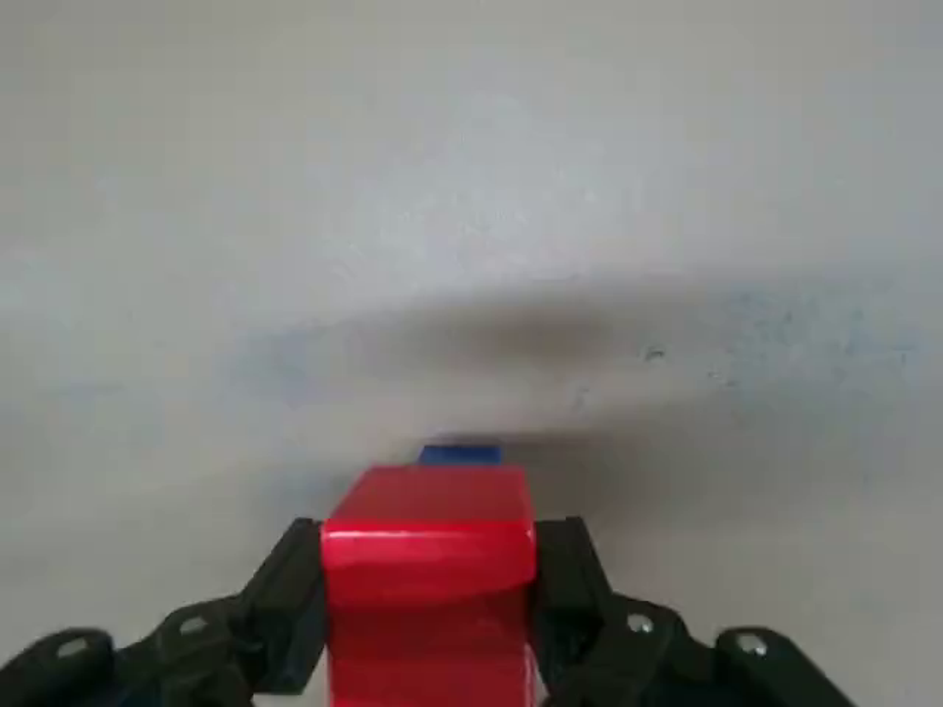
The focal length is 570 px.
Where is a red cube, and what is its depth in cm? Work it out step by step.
Location: (428, 545)
Endpoints: (327, 586), (528, 586)
Apparent size = 528 - 327 = 201 px
Physical size ≈ 4.3 cm
Distance from the camera = focal length * physical size / apparent size = 570 * 4.3 / 201 = 12.2 cm
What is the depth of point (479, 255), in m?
0.223
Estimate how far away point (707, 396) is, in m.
0.224
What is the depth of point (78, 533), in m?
0.251
